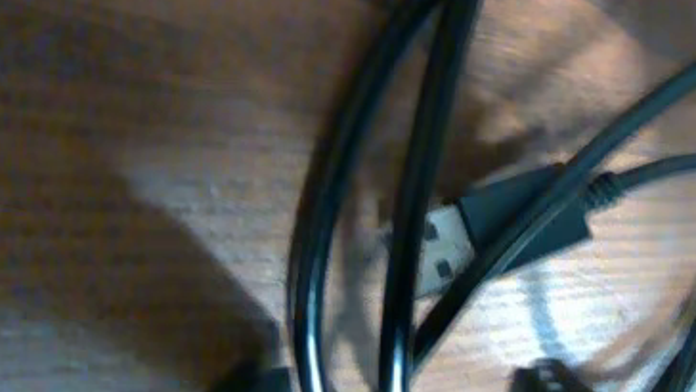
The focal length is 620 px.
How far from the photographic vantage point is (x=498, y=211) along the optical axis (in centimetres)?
10.1

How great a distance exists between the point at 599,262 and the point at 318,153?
81 millimetres

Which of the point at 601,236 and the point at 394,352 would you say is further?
the point at 601,236

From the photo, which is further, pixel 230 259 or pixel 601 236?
pixel 601 236

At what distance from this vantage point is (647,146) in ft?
0.411

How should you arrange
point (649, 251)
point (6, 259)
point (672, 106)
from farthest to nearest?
point (649, 251) → point (672, 106) → point (6, 259)

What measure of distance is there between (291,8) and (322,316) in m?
0.046

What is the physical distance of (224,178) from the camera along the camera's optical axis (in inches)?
3.16

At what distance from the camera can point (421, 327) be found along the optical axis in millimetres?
102

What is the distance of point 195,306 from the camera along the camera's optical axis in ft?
0.284

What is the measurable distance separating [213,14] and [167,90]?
10mm

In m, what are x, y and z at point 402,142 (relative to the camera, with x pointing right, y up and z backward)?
(0.008, 0.008, -0.092)

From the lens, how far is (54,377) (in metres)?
0.081

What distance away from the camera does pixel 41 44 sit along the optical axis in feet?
0.208

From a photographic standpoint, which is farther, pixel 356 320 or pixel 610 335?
pixel 610 335

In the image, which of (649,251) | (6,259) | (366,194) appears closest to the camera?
(6,259)

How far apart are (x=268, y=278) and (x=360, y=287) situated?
0.017m

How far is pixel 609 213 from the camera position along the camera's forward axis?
0.128 m

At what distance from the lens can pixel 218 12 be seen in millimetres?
70

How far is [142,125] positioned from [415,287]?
0.044 metres

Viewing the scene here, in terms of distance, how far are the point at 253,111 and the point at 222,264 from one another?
0.071 ft

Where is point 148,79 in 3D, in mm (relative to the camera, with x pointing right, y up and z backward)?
(-22, 13, -70)

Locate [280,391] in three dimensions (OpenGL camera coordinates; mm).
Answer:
(-10, -30, -99)
